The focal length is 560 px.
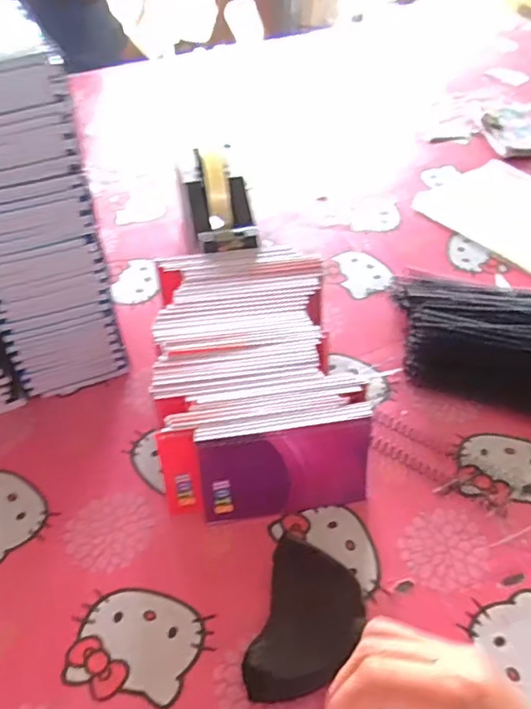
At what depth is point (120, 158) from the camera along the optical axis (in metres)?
0.83

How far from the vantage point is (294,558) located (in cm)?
39.4

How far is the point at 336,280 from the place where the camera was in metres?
0.62

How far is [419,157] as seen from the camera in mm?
813

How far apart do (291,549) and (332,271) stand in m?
0.34

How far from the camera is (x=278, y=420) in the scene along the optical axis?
1.351 ft

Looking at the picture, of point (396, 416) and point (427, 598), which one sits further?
point (396, 416)

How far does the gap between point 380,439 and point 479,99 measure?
0.78 m

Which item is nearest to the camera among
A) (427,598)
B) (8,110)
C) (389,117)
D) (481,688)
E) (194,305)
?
(481,688)

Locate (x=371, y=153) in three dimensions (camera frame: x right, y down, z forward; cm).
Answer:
(15.8, -30.2, 83.8)

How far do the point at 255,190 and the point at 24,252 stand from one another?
0.43 meters

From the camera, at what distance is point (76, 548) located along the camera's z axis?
1.370 ft

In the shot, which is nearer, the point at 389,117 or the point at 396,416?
the point at 396,416

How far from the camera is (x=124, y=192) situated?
762 millimetres

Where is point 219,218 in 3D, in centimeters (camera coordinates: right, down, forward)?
(-4.6, -13.8, 56.3)

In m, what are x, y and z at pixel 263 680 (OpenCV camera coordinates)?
(-0.002, 0.203, 0.343)

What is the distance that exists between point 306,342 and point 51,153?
0.771 ft

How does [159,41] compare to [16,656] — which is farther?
[159,41]

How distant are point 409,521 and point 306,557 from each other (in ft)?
0.31

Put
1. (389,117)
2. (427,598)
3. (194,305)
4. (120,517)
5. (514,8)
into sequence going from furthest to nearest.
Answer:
1. (514,8)
2. (389,117)
3. (194,305)
4. (120,517)
5. (427,598)

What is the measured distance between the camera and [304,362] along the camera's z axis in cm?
44.6

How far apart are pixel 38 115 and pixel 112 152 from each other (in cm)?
51.2

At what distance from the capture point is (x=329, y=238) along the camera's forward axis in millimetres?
668
